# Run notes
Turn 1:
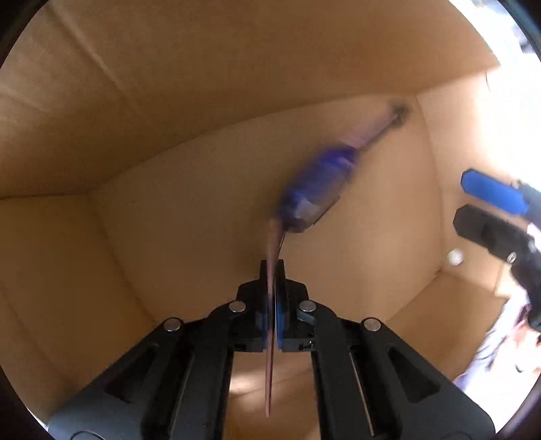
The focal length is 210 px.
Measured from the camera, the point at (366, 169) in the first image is five inches away.
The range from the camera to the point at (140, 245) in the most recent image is four inches.
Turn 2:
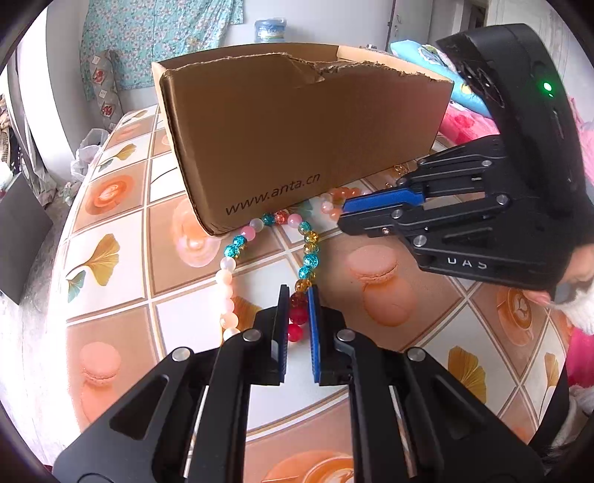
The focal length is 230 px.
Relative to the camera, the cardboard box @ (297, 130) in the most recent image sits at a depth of five inches.
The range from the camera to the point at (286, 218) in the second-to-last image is four inches.
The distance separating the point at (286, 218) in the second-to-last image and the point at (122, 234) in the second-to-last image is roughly four inches.
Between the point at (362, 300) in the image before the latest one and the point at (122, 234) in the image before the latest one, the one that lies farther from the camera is the point at (362, 300) in the image before the latest one.
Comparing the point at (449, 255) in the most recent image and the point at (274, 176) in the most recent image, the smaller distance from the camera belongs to the point at (449, 255) in the most recent image.
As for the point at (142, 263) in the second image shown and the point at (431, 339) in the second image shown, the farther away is the point at (142, 263) in the second image shown.
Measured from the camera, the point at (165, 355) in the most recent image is four inches away.
